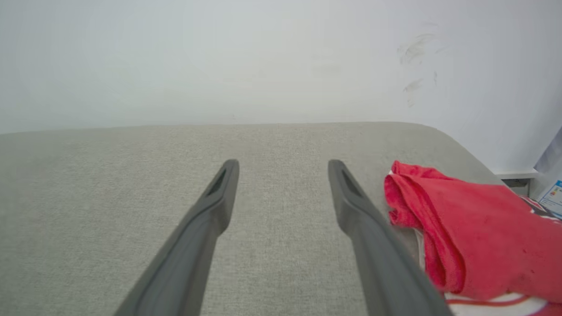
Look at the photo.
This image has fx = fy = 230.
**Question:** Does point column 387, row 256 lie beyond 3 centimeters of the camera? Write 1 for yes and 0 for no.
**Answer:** 1

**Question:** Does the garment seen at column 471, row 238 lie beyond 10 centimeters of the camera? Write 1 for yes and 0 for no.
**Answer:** 1

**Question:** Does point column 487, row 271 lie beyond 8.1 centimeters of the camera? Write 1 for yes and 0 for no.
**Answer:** 1

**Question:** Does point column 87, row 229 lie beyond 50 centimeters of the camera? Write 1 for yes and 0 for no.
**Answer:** 0

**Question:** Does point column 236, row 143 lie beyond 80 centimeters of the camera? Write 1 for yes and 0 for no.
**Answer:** 0

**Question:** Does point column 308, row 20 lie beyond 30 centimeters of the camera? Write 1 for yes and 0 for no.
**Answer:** 1

